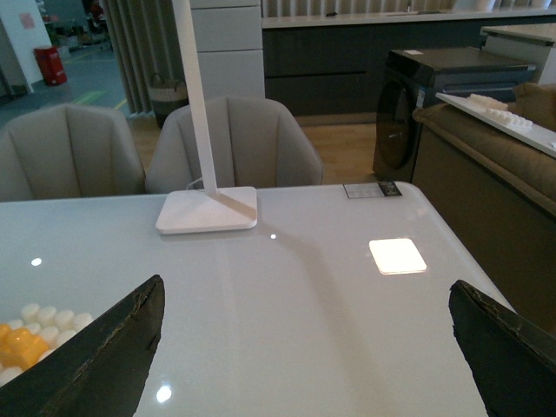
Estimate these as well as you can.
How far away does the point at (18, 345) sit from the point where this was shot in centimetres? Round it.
46
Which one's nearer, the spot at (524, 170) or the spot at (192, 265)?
spot at (192, 265)
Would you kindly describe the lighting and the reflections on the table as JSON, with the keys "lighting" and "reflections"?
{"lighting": "indoor", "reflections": "bright spots on the glossy tabletop"}
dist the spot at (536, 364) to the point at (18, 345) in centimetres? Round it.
58
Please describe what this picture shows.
Two dark, ridged gripper fingers frame a shiny pale table holding a white stand with a pole, with grey chairs, cabinets and a dark machine with a round door behind it and a brown sofa to the right.
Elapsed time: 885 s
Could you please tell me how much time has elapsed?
885 seconds
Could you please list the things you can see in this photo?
A glossy table with a white stand and a small white square on it, padded grey chairs, cabinets, a dark front-loading machine, a brown sofa, some rounded white and orange items, and two dark gripper fingers.
